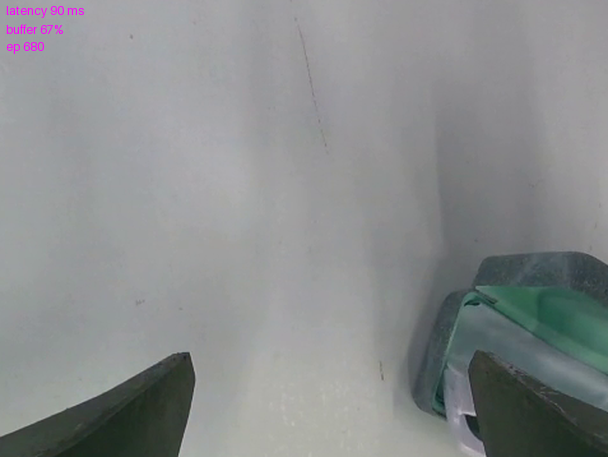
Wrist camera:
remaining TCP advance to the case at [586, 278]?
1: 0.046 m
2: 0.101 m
1
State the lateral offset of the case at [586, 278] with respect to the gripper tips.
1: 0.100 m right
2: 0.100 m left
1
